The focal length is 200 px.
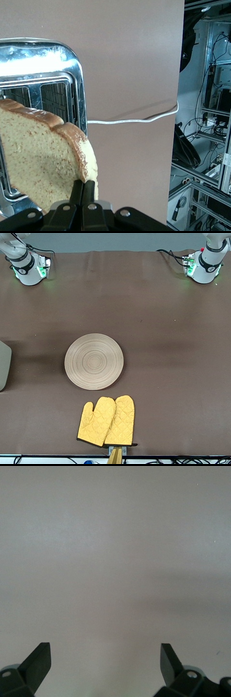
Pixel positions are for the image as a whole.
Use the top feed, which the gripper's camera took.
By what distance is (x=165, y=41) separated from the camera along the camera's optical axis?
2.112 ft

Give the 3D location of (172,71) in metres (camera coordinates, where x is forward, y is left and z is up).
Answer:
(0.700, -0.192, 0.150)

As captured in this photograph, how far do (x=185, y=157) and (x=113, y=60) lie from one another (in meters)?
1.313

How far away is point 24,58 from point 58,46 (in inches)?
1.92

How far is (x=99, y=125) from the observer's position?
552 millimetres

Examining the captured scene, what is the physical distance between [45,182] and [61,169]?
0.034 metres

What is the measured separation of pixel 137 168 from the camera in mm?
700

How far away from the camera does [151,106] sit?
0.672 metres

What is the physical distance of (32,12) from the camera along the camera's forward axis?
1.252 ft

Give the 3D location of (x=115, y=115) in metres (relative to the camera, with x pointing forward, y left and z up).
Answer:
(0.582, 0.002, -0.001)

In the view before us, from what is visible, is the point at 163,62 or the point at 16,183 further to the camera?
the point at 163,62

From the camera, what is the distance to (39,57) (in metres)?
0.239

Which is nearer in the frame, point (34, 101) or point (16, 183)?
point (16, 183)

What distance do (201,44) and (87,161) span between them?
2102 millimetres

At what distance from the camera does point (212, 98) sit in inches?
91.83

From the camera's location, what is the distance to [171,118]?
0.761 meters

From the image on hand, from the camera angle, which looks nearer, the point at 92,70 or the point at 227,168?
the point at 92,70

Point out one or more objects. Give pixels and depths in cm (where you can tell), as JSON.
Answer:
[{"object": "bread", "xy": [42, 156], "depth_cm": 17.8}, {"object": "thin white cord", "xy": [131, 121]}]
